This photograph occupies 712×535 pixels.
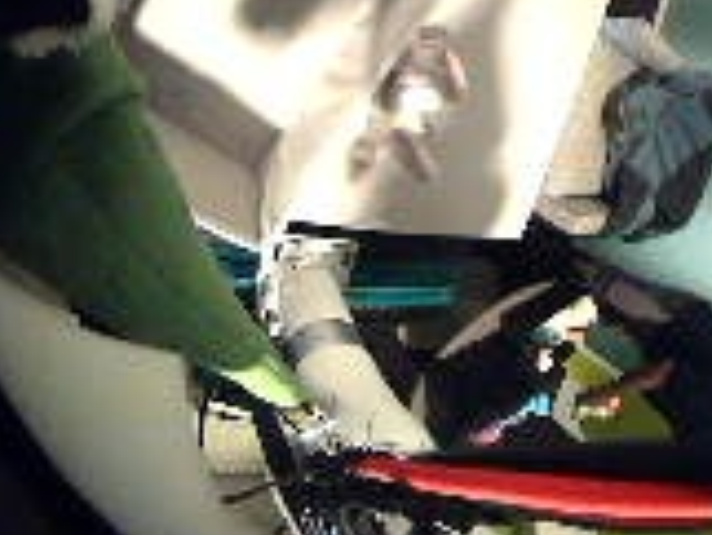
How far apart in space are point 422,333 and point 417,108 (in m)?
1.69

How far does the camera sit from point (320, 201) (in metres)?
0.47

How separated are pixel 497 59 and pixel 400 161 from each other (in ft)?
0.76

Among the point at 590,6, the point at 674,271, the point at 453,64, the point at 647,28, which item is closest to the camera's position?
the point at 453,64

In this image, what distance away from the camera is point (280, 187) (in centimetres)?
30.4

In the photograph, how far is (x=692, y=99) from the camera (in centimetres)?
75.2

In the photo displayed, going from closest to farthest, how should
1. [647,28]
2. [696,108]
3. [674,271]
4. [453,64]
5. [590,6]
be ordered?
[453,64]
[590,6]
[647,28]
[696,108]
[674,271]

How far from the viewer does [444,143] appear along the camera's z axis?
46.1 cm

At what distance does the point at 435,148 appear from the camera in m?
0.46

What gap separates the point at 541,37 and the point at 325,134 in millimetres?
410

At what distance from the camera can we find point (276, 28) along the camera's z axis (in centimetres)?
31.5

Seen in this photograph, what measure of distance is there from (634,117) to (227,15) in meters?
1.29

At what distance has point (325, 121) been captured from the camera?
0.28m

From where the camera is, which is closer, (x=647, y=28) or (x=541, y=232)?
(x=647, y=28)

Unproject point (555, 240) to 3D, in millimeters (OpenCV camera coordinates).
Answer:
(1195, -81, 1910)

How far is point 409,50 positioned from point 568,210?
3.252ft

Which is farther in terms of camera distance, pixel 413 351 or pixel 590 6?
pixel 413 351

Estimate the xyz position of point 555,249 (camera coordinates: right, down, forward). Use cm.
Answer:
(115.1, -2.4, 185.6)

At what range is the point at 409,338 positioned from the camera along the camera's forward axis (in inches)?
75.30

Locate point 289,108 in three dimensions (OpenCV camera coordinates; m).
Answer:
(-0.085, -0.167, 0.374)

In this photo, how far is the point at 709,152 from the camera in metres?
0.81

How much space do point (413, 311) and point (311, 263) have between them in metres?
0.26
